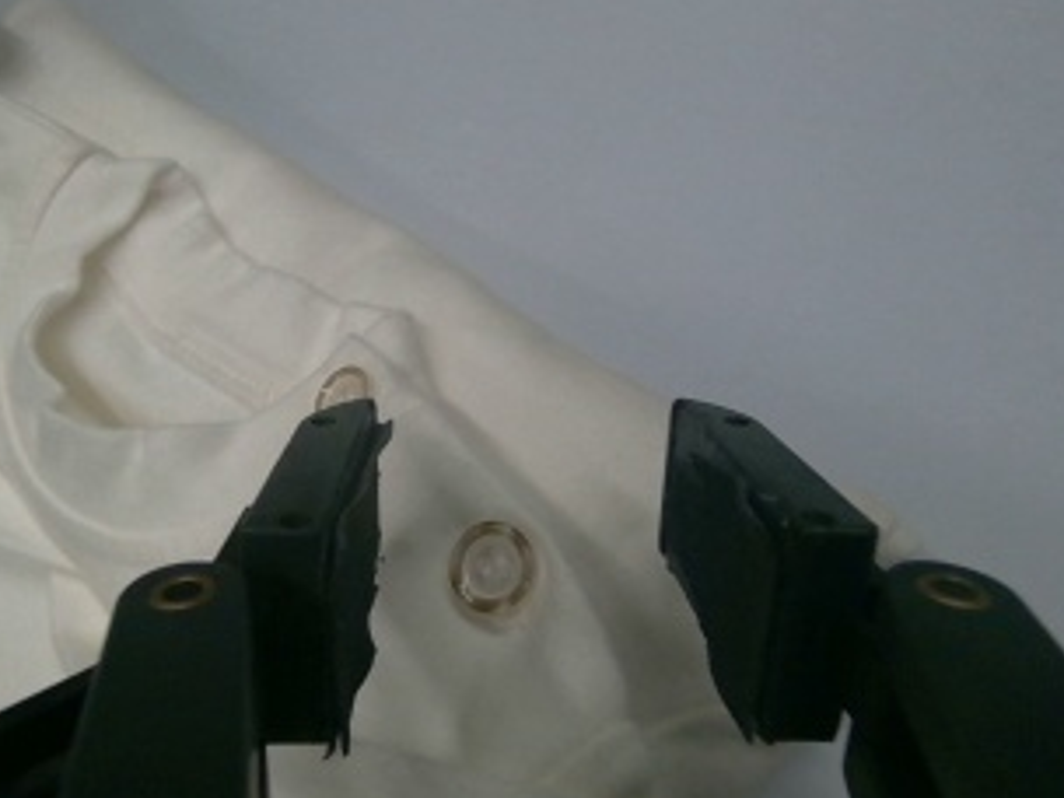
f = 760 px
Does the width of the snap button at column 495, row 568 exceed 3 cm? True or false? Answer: false
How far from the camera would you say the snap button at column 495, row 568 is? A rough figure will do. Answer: approximately 12 cm
